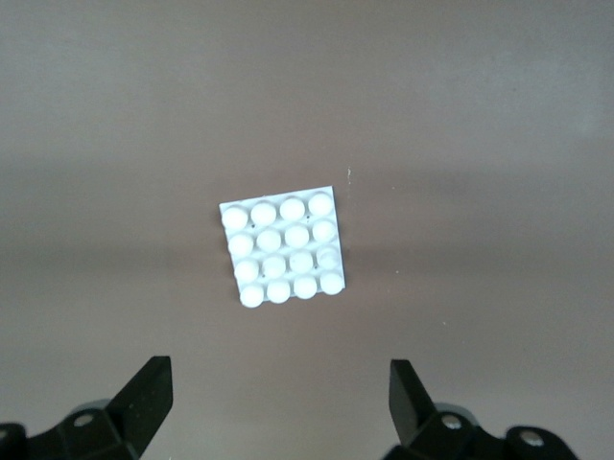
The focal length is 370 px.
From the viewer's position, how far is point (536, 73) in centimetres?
39.6

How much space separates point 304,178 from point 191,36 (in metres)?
0.182

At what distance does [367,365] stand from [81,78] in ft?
1.549

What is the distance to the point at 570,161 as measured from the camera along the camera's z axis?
1.404 feet

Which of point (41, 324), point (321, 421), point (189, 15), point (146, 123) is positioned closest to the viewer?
point (189, 15)

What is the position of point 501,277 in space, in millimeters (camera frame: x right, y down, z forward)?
(243, 58, 468)

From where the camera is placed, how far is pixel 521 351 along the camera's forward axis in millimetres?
504

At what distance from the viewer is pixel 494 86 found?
1.304 feet

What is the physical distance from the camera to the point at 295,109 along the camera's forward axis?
393 mm

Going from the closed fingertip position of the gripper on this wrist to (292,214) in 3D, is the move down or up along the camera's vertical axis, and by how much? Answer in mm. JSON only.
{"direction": "up", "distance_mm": 79}

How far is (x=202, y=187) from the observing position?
41.3 cm

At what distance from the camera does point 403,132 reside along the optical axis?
1.336ft

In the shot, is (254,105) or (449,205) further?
(449,205)

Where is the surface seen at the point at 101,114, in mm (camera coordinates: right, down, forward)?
(-216, -122, 382)

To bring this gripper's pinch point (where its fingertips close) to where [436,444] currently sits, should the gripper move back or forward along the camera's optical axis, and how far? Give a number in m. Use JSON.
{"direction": "back", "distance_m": 0.069}

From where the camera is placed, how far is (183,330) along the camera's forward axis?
46.4 centimetres

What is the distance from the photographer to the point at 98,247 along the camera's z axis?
16.73 inches

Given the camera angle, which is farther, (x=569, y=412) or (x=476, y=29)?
(x=569, y=412)

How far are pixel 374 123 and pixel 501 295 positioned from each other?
27.8cm

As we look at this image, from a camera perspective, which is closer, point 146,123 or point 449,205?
point 146,123

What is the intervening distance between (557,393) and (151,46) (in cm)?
68.4

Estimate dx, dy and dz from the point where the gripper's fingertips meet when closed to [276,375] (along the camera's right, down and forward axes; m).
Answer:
(-0.033, 0.132, 0.328)

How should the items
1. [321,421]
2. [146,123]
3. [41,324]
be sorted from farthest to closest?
[321,421] > [41,324] > [146,123]

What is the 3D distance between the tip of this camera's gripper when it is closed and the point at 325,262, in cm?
26.3

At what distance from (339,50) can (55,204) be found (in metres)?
0.350

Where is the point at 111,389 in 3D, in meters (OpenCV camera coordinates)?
(-0.260, 0.208, 0.483)

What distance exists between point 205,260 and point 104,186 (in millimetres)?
137
